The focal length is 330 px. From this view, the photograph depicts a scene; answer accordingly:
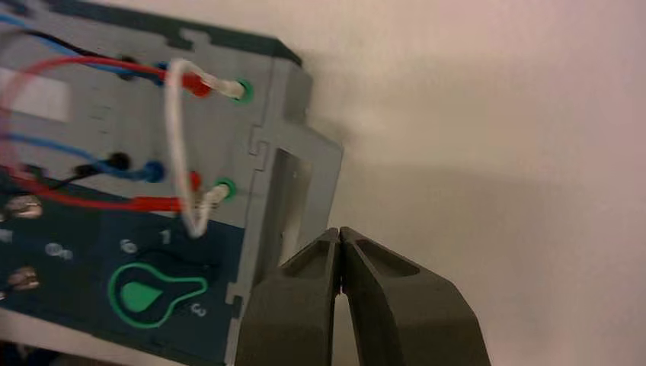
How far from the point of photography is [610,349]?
252 mm

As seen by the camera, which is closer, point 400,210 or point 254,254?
point 254,254

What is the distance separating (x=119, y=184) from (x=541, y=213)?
0.296m

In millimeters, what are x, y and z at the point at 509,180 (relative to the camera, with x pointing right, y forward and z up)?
(145, 245, 3)

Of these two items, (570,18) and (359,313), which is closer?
(359,313)

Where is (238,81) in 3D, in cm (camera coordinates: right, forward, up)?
(-4.5, 18.0, 5.8)

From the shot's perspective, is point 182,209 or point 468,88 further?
point 468,88

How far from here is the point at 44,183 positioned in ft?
0.691

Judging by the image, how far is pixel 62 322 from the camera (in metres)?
0.231

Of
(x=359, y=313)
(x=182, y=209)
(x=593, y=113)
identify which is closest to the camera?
(x=359, y=313)

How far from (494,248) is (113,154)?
0.279 metres

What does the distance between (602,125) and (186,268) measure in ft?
1.000

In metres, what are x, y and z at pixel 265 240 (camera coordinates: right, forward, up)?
(-0.033, 0.201, -0.035)

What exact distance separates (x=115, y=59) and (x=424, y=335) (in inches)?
8.32

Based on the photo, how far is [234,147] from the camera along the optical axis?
0.610ft

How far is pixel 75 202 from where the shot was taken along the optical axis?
0.210 m

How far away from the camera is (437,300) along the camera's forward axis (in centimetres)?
7.5

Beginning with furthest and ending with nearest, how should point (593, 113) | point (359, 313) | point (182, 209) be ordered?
point (593, 113), point (182, 209), point (359, 313)

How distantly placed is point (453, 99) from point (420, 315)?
0.210 meters

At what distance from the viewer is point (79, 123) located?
199mm

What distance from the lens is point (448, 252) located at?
0.872ft

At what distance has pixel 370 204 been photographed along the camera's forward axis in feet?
0.881

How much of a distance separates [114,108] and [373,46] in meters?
0.182
